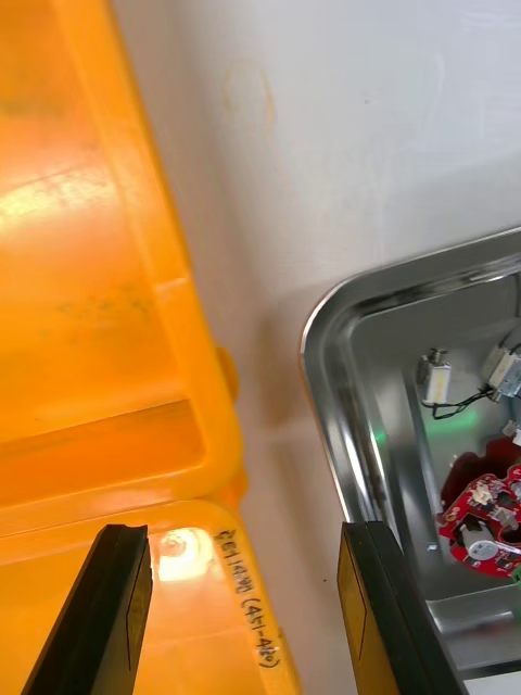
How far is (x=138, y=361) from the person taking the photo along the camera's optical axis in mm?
238

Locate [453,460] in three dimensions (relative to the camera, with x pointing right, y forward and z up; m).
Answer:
(0.119, 0.249, -0.073)

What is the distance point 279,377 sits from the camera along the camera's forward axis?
240 millimetres

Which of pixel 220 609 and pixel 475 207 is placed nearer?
pixel 475 207

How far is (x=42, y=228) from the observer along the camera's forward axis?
0.220 meters

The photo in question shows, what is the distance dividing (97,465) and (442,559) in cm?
22.1

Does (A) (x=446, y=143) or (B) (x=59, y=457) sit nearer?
(A) (x=446, y=143)

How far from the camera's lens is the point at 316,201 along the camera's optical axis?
8.35 inches

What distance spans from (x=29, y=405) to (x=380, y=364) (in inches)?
8.00

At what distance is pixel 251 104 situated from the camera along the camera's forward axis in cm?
20.1

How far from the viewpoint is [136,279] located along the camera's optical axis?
0.225m

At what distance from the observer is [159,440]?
0.210 metres

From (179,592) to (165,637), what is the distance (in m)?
0.043

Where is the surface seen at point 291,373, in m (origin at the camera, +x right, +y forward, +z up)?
(0.023, 0.239, -0.020)

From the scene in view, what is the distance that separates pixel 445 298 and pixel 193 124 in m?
0.154

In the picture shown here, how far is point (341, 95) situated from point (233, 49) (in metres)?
0.054

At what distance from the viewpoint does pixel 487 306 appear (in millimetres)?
222

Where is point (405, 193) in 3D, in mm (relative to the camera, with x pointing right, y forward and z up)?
(77, 209, 71)

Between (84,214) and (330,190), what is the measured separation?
0.125 m

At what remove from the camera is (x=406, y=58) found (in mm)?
193

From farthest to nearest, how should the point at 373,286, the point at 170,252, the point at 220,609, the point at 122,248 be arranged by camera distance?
the point at 220,609
the point at 122,248
the point at 373,286
the point at 170,252

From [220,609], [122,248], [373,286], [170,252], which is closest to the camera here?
[170,252]

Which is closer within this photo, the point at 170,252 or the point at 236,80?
the point at 170,252
